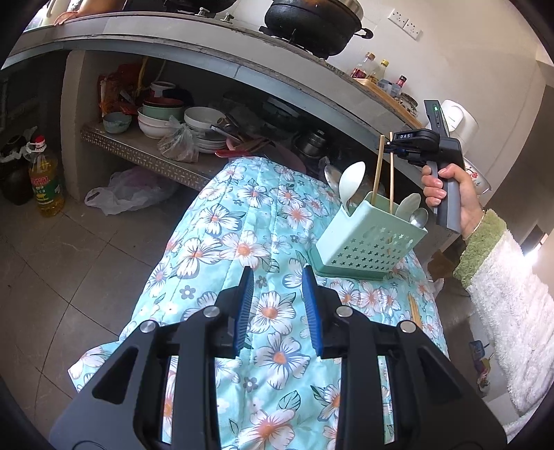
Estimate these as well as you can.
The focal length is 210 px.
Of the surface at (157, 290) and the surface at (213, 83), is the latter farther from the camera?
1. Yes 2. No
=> 1
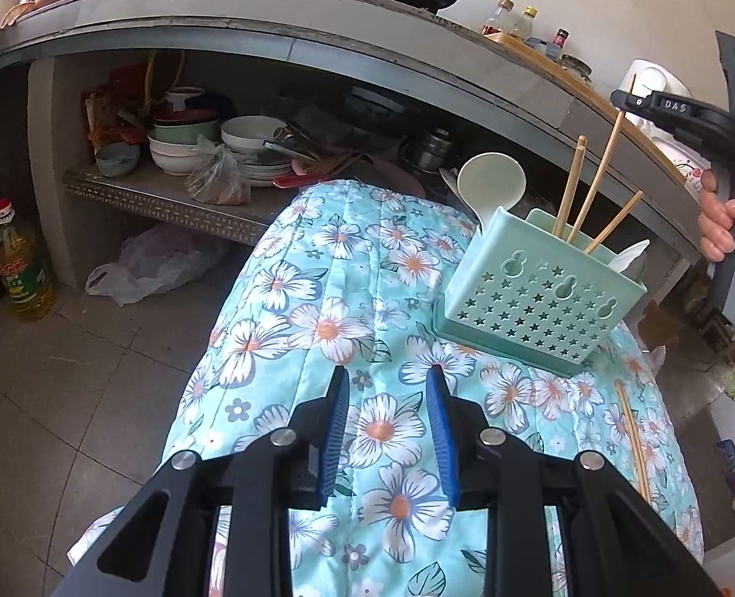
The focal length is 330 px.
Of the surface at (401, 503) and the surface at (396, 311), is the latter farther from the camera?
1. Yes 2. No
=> 1
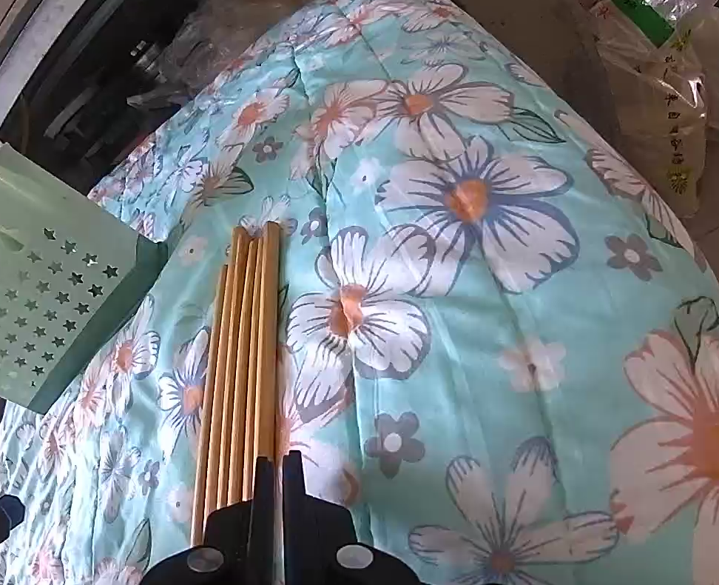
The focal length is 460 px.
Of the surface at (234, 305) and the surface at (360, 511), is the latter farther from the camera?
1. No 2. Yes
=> 1
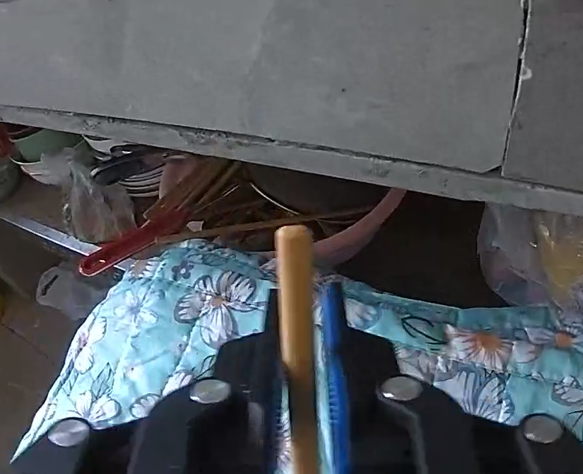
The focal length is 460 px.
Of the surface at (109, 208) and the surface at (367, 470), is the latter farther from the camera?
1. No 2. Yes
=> 1
